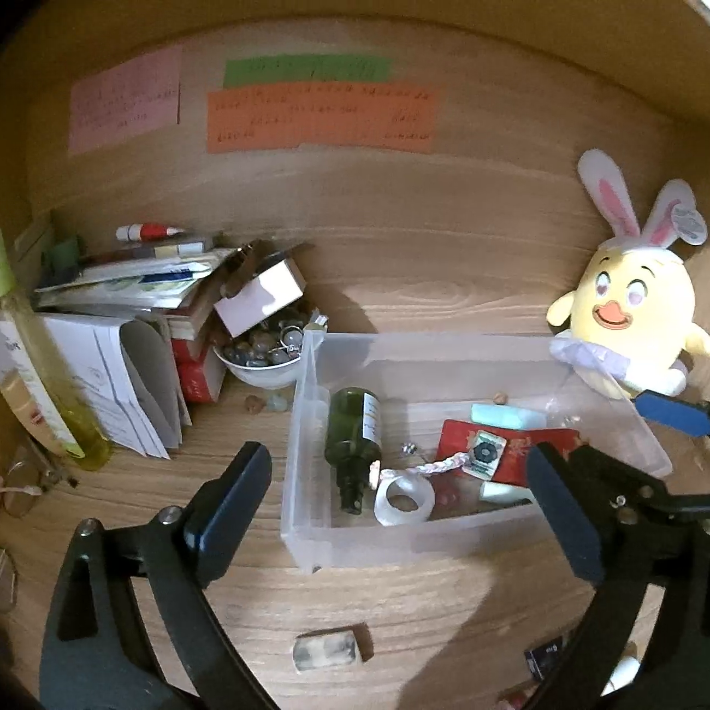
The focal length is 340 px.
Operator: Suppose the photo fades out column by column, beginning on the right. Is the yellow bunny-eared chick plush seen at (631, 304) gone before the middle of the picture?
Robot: yes
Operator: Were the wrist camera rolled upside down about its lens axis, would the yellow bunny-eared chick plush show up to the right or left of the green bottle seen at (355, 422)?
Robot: left
